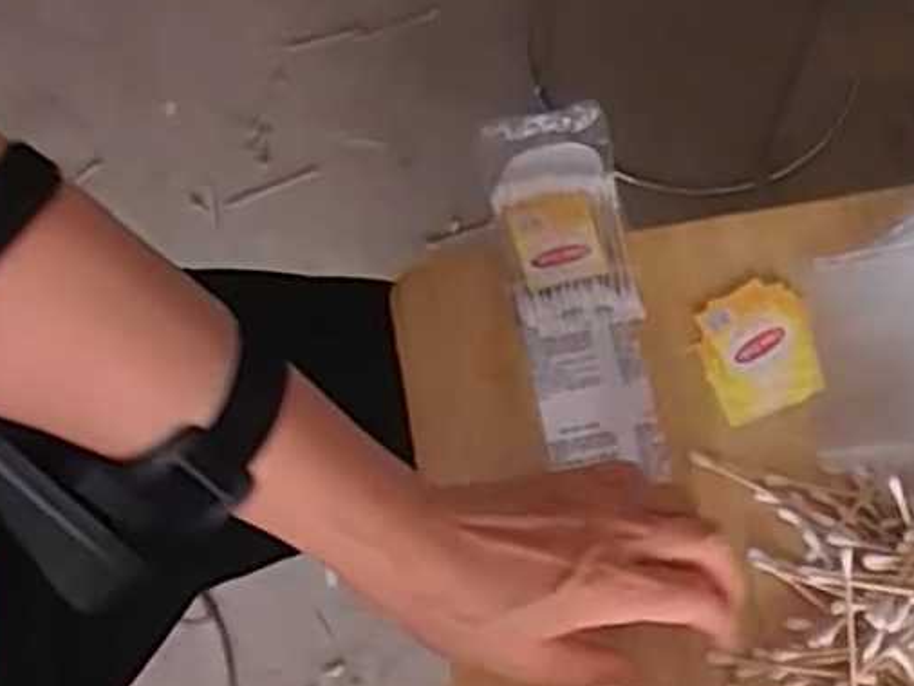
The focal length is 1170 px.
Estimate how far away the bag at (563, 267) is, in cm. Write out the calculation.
Endpoints: (539, 112), (606, 461)
Physical span ≈ 16.9 cm
Span in pixels = √((606 − 539)² + (461 − 112)²) = 355 px
Depth = focal length × physical span ÷ span in pixels = 1170 × 16.9 ÷ 355 = 55.7 cm
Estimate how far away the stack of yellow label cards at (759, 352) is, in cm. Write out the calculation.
Endpoints: (735, 286), (782, 412)
Physical span ≈ 6.4 cm
Span in pixels = √((782 − 735)² + (412 − 286)²) = 134 px
Depth = focal length × physical span ÷ span in pixels = 1170 × 6.4 ÷ 134 = 55.9 cm
